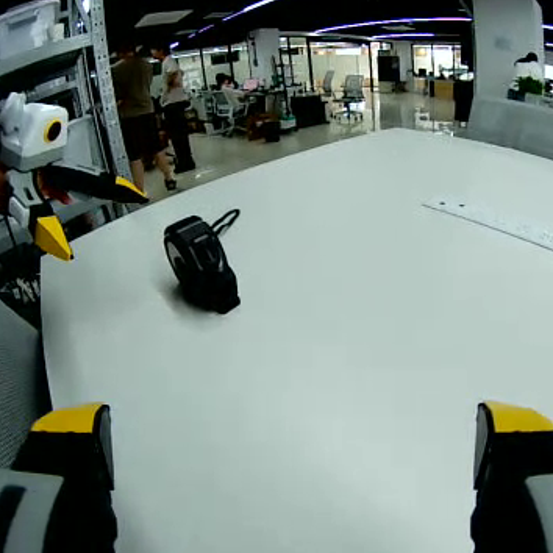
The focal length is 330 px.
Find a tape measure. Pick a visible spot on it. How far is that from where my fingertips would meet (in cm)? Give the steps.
Where the fingertips would meet: pixel (306, 404), depth ≈ 12.5 cm
Tape measure: pixel (200, 263), depth ≈ 31.7 cm
Ahead = object depth − fingertip depth = 31.7 − 12.5 = 19.2 cm
Right of the fingertips ≈ -9.8 cm
Down from the fingertips ≈ -5.3 cm
Distance = √(ahead² + right² + down²) = √(19.2² + (-9.8)² + (-5.3)²) = 22.2 cm
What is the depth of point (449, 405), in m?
0.212
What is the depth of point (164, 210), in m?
0.616
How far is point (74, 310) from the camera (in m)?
0.357
